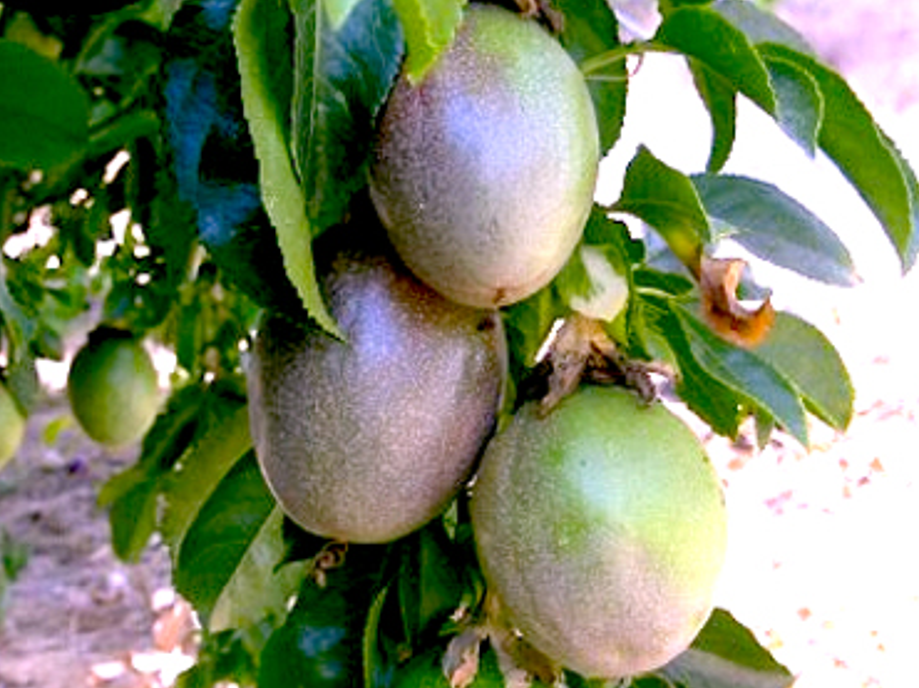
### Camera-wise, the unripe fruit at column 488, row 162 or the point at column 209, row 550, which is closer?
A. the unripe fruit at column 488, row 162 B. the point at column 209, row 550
A

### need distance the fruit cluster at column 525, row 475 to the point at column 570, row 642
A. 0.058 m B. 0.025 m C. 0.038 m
C

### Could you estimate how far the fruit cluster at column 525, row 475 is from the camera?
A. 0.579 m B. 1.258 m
A

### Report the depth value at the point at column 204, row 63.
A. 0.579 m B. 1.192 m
A

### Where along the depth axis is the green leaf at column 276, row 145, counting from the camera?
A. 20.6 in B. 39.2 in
A

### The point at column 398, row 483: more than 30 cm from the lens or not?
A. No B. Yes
B

